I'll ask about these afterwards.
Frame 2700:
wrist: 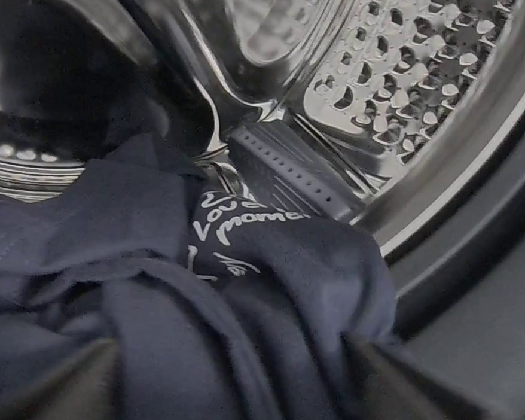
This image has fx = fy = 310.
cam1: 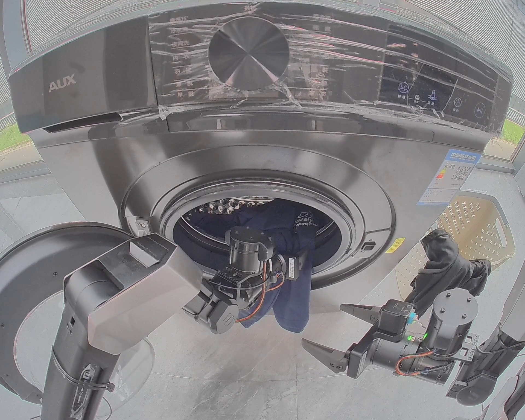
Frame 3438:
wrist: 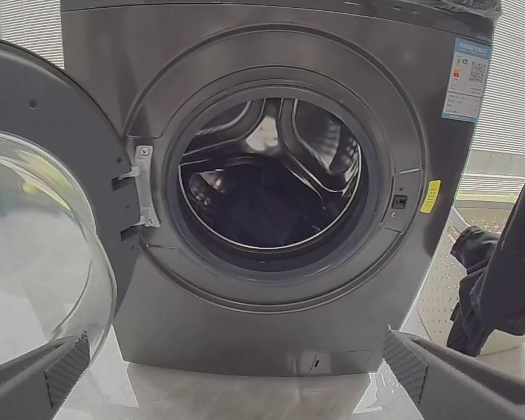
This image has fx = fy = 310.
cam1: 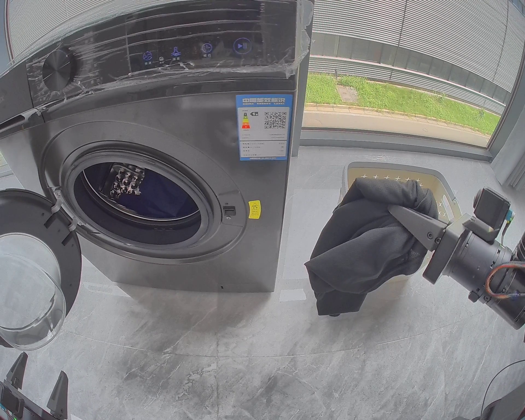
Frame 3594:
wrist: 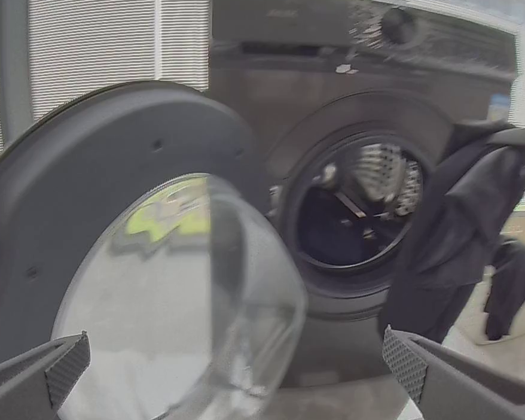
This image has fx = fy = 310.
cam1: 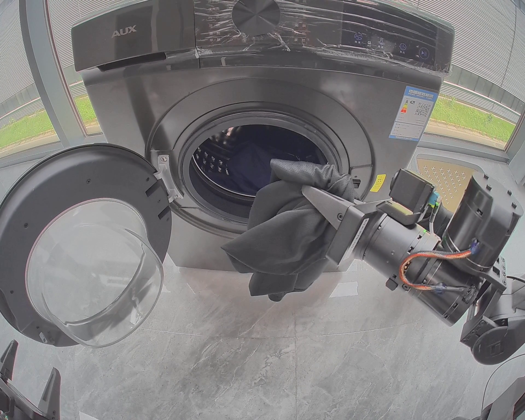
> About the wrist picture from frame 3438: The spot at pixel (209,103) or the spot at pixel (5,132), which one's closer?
the spot at pixel (5,132)
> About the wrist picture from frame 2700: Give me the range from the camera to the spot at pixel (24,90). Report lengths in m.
0.196m
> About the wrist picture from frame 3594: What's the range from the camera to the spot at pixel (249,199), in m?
0.401m
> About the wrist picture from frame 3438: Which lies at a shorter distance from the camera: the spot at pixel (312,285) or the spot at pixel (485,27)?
the spot at pixel (485,27)
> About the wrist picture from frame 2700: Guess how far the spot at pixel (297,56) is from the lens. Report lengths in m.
0.286m
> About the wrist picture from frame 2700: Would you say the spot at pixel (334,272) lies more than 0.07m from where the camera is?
yep
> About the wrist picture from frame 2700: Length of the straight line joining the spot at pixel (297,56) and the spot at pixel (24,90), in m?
0.252m
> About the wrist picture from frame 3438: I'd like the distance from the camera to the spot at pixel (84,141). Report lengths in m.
0.301m
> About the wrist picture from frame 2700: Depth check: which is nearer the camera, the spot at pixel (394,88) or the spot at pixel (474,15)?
the spot at pixel (474,15)
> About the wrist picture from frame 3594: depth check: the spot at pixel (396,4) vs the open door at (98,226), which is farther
the spot at pixel (396,4)
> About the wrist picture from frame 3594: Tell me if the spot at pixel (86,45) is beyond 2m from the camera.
nope
